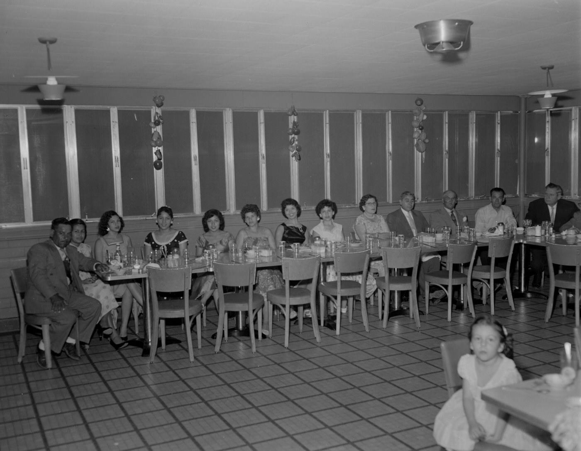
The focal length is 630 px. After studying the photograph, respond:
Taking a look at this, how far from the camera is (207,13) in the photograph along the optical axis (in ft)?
15.4

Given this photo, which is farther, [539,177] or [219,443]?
[539,177]

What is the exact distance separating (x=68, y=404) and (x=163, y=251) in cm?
275

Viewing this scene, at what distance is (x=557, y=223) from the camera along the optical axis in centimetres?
939

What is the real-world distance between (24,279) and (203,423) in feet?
9.16

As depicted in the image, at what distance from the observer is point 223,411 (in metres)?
5.00

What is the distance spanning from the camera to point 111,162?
28.0ft

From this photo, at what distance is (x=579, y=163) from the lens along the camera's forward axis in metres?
10.7

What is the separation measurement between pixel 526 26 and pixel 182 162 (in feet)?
16.9

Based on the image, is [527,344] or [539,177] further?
[539,177]

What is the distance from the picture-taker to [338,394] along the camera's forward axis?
17.4 feet

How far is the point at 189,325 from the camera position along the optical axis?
20.3ft

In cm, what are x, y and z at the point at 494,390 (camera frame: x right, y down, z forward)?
(99, 80, 307)

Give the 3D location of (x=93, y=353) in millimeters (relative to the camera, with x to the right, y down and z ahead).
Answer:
(-2063, 1334, 6621)

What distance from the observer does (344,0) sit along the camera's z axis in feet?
14.6

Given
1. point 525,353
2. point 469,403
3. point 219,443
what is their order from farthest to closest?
point 525,353
point 219,443
point 469,403

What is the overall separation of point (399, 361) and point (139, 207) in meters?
4.42

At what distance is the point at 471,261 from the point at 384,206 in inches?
123

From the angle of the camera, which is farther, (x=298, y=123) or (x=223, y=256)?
(x=298, y=123)

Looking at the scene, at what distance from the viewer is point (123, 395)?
17.7 ft

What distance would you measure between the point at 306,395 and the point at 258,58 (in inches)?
136

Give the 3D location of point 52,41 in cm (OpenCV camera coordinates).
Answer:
(-203, -157, 539)

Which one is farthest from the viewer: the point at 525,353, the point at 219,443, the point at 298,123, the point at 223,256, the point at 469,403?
the point at 298,123
